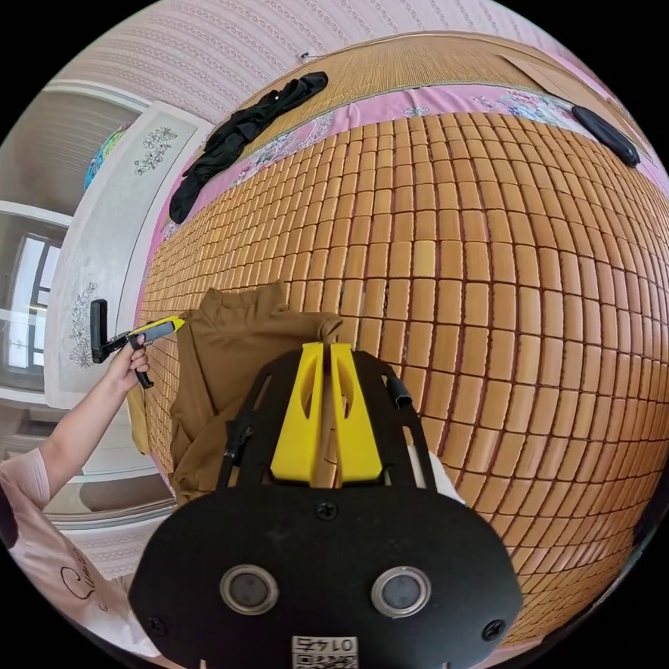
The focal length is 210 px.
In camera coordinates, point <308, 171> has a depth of 333 millimetres.
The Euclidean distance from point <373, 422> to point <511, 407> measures 177 millimetres.
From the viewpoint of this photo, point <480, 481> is 151 millimetres away.
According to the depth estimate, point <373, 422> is 72 millimetres from the camera.
